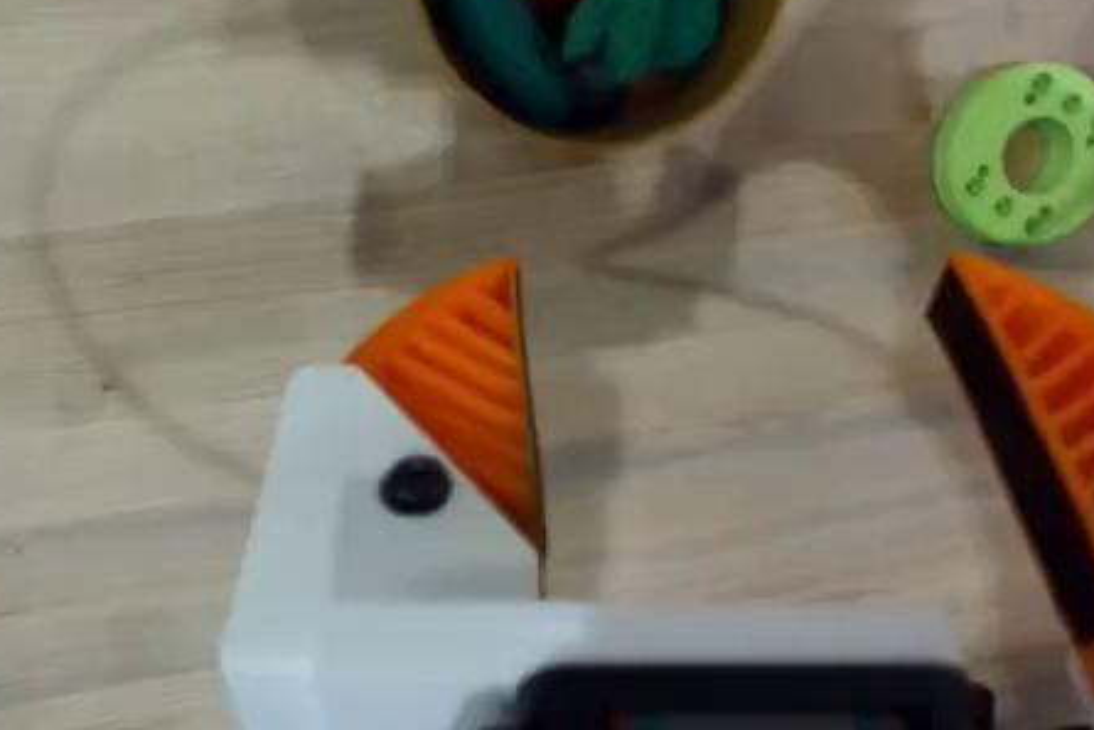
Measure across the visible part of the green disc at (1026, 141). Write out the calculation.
Physical size ~ 8.4 cm
Edge pixels: (1026, 65), (1026, 244)
Size in the image = 244 - 65 = 179 px
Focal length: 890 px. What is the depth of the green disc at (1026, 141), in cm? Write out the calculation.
Distance = focal length * physical size / size in the image = 890 * 8.4 / 179 = 41.8 cm
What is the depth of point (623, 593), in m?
0.455
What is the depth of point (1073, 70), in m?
0.433
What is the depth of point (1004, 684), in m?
0.486
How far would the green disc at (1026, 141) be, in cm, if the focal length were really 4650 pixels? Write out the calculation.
Distance = focal length * physical size / size in the image = 4650 * 8.4 / 179 = 218.2 cm
